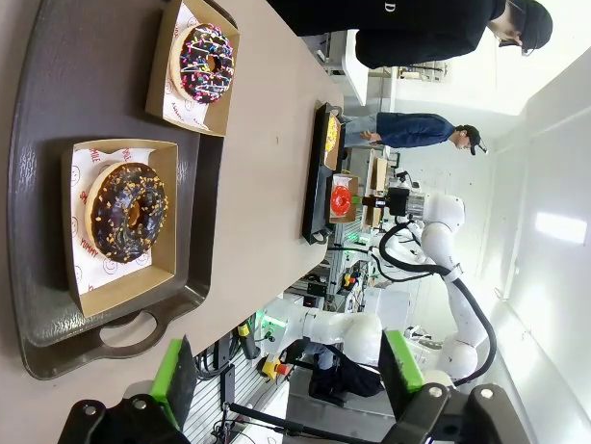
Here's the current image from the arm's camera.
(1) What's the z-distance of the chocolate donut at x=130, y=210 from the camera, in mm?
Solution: 289 millimetres.
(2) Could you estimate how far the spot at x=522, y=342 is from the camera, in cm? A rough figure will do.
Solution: 279 centimetres.
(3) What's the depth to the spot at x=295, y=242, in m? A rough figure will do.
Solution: 0.88 metres.
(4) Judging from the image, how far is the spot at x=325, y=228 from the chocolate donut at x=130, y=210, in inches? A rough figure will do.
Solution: 34 inches.
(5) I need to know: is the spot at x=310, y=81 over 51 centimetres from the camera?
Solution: Yes.
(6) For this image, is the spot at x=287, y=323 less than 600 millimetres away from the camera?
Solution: No.
